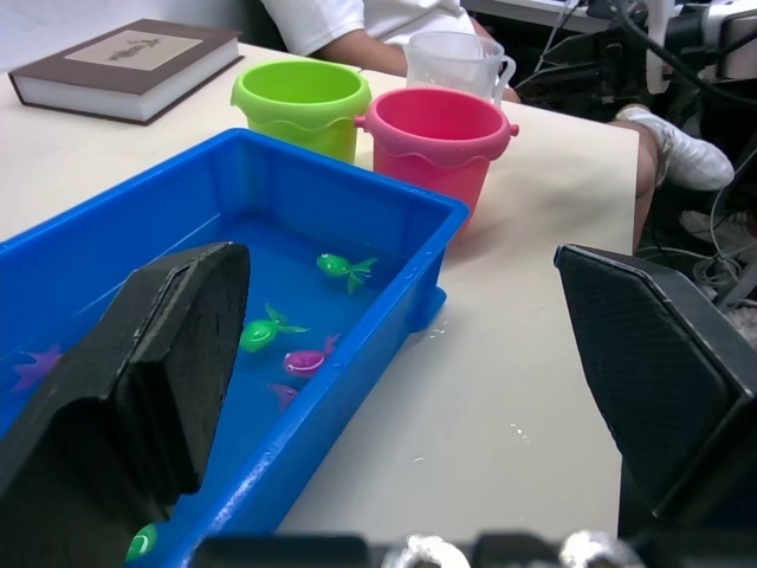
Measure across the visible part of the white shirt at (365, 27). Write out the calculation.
Physical size ≈ 37.3 cm
Edge pixels: (278, 27), (472, 27)
Apparent size = 472 − 278 = 194 px
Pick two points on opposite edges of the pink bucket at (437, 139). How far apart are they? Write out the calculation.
Physical size ≈ 10.1 cm
Edge pixels: (370, 105), (488, 165)
Apparent size = √((488 − 370)² + (165 − 105)²) = 132 px
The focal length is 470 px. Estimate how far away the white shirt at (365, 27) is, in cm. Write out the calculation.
Depth = focal length × physical size / apparent size = 470 × 37.3 / 194 = 90.4 cm
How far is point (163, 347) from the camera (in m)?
0.06
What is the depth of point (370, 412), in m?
0.26
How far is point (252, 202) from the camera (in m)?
0.38
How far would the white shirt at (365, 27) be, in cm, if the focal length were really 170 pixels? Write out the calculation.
Depth = focal length × physical size / apparent size = 170 × 37.3 / 194 = 32.7 cm
